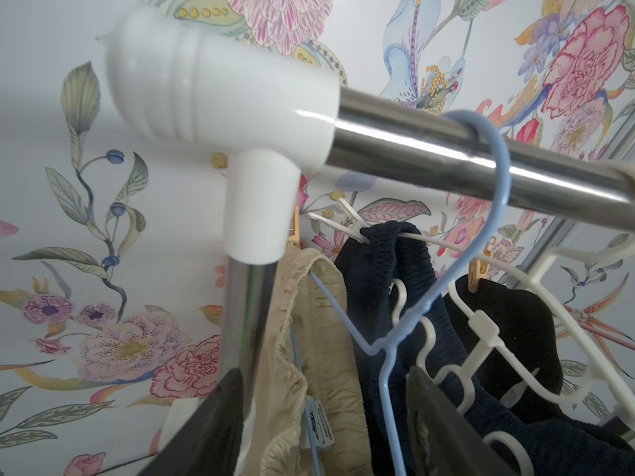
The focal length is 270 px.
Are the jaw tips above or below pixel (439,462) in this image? Above
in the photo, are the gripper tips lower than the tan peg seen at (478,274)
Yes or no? Yes
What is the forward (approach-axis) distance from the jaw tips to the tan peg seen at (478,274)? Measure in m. Approximately 0.234m
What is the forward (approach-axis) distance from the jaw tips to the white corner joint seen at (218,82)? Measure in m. Approximately 0.005m
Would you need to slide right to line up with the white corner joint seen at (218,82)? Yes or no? No
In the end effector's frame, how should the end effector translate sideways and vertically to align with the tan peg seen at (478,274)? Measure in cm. 20.4cm right and 12.2cm down
